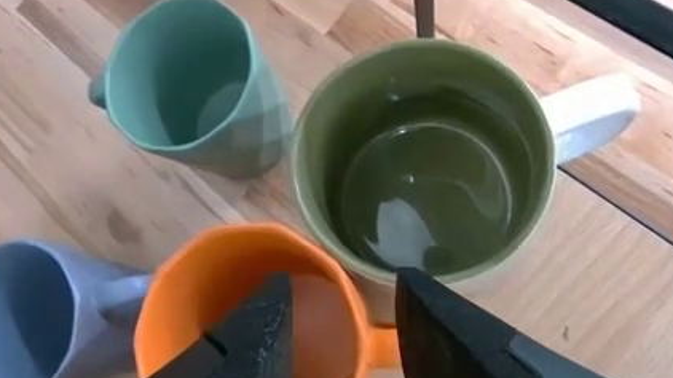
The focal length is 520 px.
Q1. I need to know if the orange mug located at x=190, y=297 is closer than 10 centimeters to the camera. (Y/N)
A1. N

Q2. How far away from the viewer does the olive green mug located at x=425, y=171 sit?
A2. approx. 28.5 centimeters

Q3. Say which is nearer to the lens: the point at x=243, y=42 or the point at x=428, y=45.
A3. the point at x=428, y=45

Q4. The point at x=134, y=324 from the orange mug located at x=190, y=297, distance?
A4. approx. 8.9 centimeters

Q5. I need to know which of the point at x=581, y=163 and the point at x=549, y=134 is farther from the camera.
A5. the point at x=581, y=163

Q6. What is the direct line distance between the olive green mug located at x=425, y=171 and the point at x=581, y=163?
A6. approx. 9.7 centimeters

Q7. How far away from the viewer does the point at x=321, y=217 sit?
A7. approx. 21.1 centimeters

